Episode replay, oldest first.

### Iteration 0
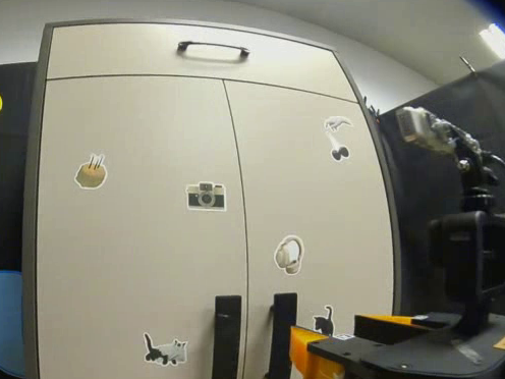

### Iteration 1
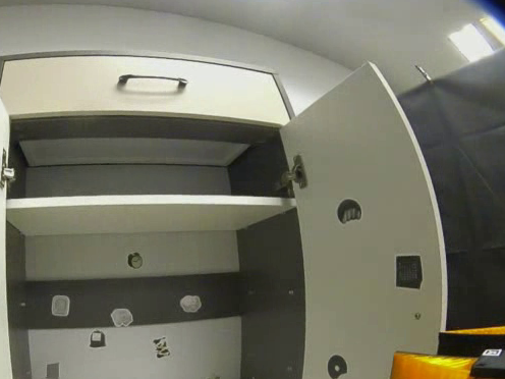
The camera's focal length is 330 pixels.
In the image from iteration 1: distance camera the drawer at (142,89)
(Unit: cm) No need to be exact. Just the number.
52

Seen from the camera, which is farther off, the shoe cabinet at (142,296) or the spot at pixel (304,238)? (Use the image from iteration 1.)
shoe cabinet at (142,296)

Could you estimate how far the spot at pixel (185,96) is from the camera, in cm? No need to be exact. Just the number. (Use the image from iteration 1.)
55

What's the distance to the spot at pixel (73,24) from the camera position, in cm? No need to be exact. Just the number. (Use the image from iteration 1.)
116

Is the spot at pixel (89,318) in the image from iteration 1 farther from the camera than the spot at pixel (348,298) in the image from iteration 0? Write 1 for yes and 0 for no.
1

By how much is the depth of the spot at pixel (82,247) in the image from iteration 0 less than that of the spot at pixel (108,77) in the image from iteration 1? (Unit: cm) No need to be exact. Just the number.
18

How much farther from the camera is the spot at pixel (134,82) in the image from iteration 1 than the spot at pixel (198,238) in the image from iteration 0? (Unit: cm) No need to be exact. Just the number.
14

